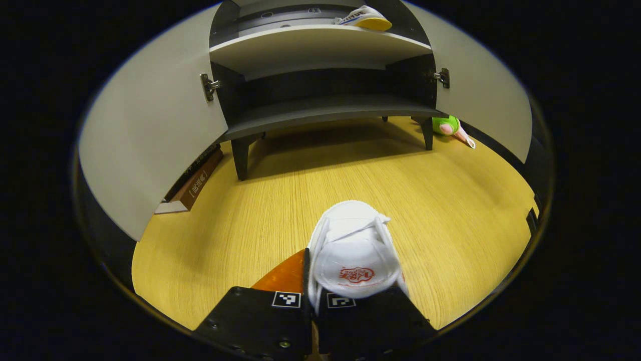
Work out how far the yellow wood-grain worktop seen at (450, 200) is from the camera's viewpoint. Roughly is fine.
20 cm

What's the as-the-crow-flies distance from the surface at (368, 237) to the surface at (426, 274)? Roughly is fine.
10 cm

